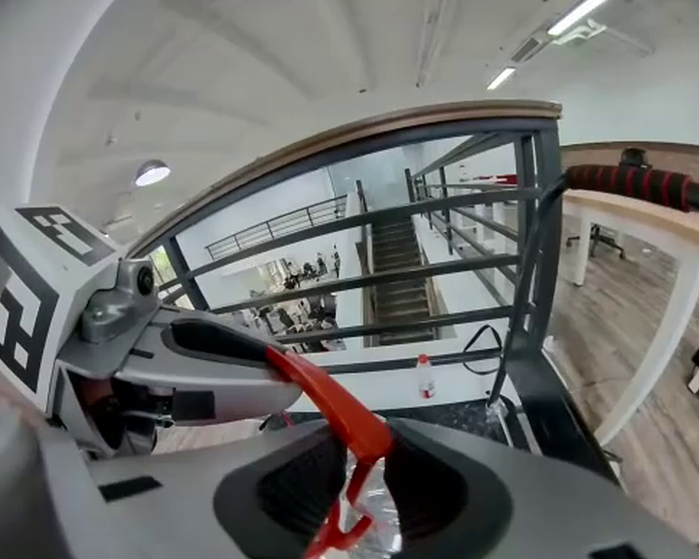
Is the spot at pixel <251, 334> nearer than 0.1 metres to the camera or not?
No.
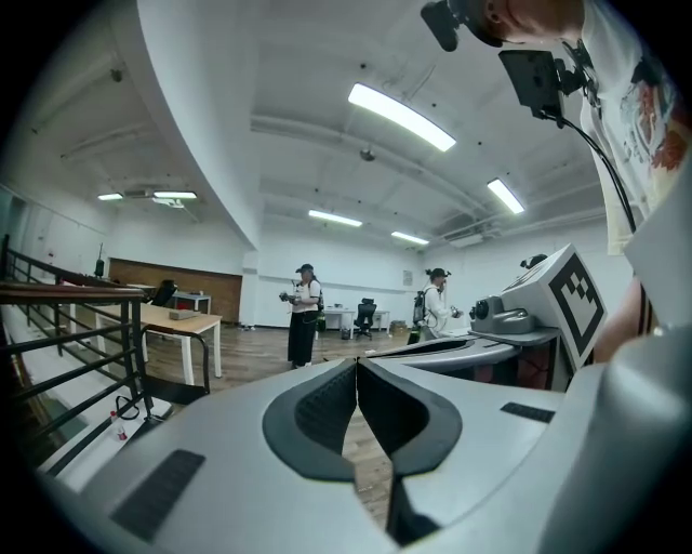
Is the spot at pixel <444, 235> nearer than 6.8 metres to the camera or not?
Yes.
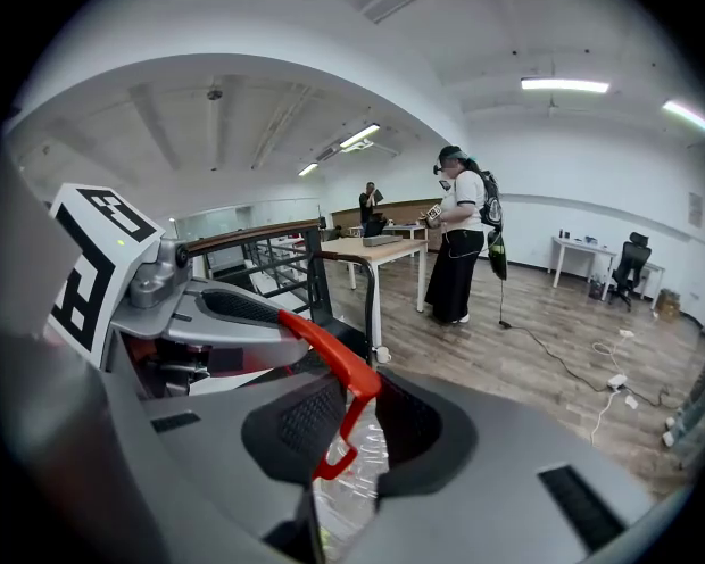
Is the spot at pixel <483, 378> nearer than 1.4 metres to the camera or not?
Yes.
